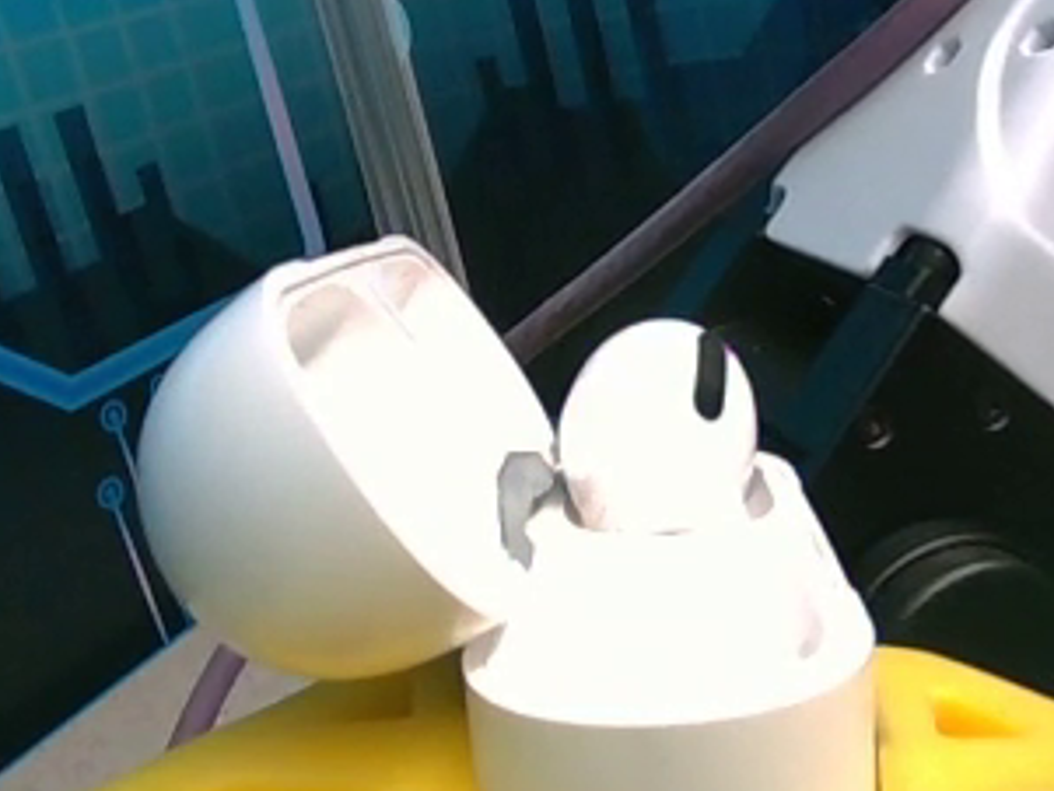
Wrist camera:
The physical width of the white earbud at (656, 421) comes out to 1.1 cm.
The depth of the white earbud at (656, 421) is 7.3 cm.
